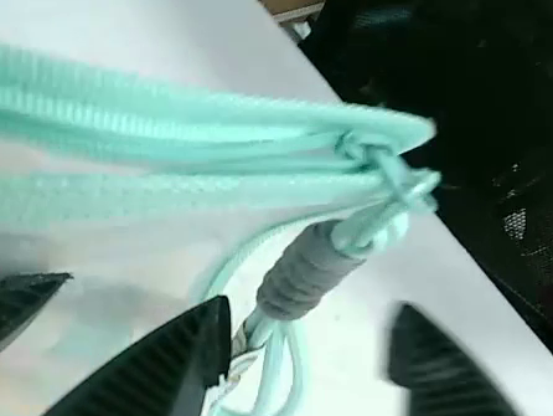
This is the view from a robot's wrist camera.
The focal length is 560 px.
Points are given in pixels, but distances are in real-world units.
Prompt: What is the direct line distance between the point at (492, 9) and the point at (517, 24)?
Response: Approx. 0.023 m

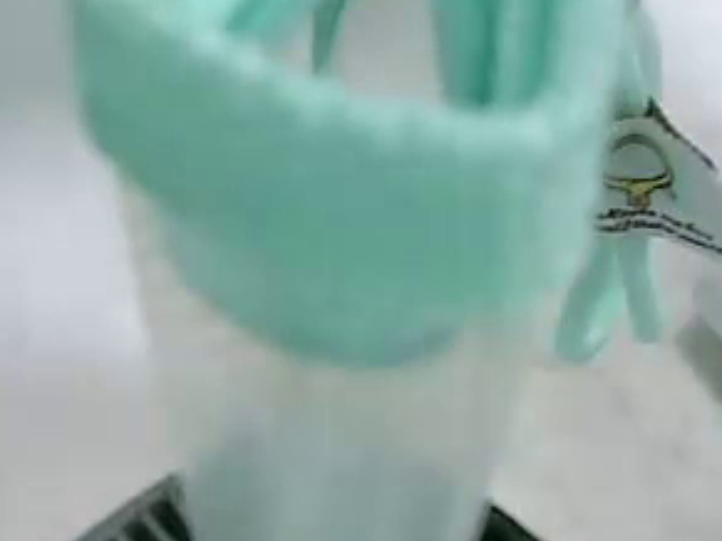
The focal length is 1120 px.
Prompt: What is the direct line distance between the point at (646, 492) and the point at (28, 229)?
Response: Approx. 0.196 m

